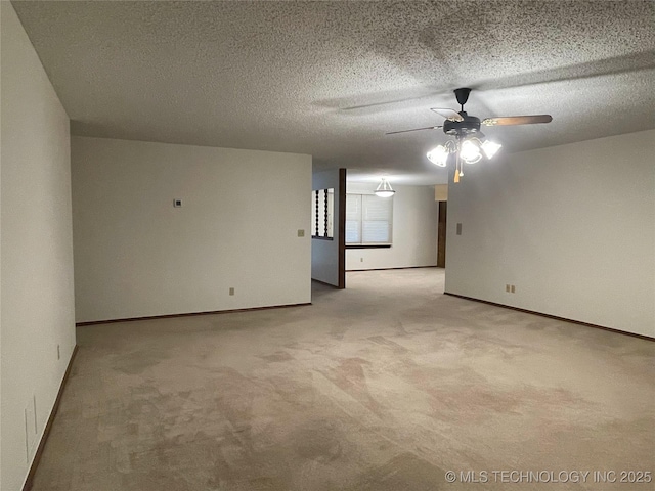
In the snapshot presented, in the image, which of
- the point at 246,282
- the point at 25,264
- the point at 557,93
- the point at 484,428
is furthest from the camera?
the point at 246,282

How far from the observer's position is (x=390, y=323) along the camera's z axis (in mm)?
5492

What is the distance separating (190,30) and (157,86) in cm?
110

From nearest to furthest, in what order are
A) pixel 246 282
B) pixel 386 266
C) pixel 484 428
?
1. pixel 484 428
2. pixel 246 282
3. pixel 386 266

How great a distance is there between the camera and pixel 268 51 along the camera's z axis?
2582mm

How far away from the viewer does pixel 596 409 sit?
306 centimetres

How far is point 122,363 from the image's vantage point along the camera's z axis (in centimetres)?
396

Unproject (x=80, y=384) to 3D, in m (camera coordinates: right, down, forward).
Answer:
(-1.97, 1.10, 3.48)

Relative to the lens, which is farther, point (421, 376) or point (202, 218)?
point (202, 218)

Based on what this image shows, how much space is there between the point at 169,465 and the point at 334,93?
2.75 m

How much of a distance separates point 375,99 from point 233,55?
1.33 metres

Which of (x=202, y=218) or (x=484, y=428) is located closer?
(x=484, y=428)

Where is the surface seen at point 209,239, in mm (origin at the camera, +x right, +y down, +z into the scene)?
(-1604, -76, 5941)

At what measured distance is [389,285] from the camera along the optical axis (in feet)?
28.0

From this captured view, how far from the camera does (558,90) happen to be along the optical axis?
10.9 ft

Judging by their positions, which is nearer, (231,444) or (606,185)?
(231,444)

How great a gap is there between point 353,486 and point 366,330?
9.82 ft

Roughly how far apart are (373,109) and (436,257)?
343 inches

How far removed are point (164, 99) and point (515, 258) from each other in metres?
5.08

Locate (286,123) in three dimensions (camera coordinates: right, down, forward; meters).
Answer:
(-0.42, -1.24, 4.43)

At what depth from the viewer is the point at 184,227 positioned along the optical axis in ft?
19.0

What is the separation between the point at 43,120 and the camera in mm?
2920

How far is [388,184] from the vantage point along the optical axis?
10852 millimetres
